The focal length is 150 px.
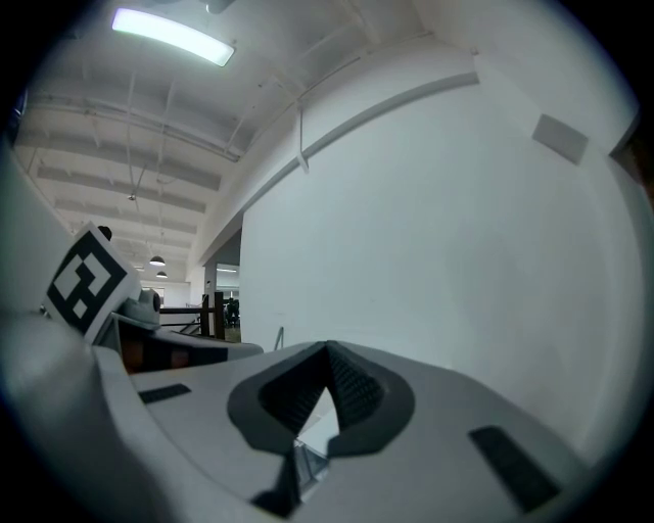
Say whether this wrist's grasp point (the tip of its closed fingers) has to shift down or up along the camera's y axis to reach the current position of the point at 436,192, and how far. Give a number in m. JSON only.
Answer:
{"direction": "up", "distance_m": 0.317}

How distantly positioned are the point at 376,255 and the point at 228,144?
8.087 ft

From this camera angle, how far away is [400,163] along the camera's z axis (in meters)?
0.58

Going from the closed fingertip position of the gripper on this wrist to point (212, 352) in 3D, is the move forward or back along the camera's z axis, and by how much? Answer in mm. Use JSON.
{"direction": "back", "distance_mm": 18}

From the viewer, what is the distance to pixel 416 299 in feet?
1.61

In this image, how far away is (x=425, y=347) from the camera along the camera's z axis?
1.450 ft

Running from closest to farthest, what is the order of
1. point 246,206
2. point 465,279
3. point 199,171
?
point 465,279 → point 246,206 → point 199,171

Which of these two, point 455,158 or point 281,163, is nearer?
point 455,158

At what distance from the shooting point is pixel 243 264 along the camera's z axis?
139.0 centimetres

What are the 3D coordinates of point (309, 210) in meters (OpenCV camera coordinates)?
(-0.120, -0.311, 0.889)

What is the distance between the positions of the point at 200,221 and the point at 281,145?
174.78 inches

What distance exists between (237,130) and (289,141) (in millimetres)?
981

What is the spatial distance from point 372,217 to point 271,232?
2.623 ft

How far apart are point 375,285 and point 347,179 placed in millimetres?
554

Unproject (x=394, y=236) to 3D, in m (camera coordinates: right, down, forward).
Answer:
(0.256, -0.103, 0.569)

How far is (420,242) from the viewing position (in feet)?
1.66

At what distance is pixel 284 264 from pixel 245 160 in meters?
1.91

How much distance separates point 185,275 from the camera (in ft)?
15.15

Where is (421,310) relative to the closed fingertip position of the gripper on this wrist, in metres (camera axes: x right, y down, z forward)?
(0.326, 0.110, 0.369)

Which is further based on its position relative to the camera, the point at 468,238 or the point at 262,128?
the point at 262,128

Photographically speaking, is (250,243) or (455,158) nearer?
(455,158)

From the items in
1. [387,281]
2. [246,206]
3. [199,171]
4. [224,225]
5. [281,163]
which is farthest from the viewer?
[199,171]

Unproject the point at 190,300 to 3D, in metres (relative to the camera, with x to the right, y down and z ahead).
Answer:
(-5.113, 1.399, 4.474)

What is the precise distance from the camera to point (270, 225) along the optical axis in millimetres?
1153

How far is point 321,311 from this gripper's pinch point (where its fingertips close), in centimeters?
66.5

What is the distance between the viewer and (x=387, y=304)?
1.813 feet

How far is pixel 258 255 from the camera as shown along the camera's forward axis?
1216 millimetres
